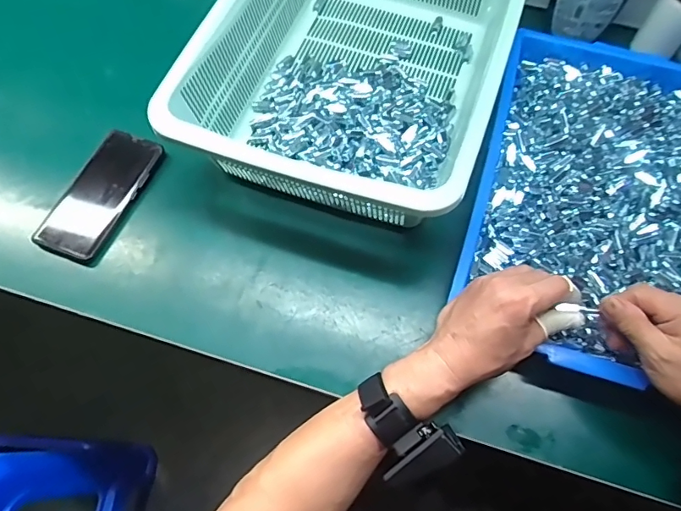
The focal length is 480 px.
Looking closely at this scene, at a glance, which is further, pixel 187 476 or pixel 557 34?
pixel 187 476

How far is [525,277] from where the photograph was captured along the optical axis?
0.414 meters

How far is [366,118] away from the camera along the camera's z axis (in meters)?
0.565

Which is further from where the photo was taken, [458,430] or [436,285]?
[436,285]

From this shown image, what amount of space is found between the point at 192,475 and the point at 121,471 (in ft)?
0.525

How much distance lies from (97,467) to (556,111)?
3.644ft

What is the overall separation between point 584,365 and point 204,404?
89.4cm

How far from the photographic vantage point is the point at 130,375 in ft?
3.658

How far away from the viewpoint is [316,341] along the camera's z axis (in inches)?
19.67

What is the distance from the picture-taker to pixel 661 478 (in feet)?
1.386

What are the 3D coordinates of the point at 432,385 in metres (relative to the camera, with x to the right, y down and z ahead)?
(0.077, 0.108, 0.397)

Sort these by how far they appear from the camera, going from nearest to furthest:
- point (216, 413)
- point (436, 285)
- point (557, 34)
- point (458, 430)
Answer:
1. point (458, 430)
2. point (436, 285)
3. point (557, 34)
4. point (216, 413)

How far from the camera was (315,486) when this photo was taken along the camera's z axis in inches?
15.24

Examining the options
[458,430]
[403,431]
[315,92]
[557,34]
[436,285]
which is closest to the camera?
[403,431]

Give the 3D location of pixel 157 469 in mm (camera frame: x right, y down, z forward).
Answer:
(-423, 497, 1146)

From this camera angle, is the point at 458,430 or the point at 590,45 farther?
the point at 590,45

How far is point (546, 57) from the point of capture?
24.66 inches

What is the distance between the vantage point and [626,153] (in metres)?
0.527

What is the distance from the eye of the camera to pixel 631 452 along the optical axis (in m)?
0.438

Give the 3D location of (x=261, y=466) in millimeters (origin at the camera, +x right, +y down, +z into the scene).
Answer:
(-66, 178, 410)

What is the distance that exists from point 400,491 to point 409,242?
284 millimetres

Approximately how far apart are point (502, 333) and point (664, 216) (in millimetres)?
283

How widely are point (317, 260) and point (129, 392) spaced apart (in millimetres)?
797
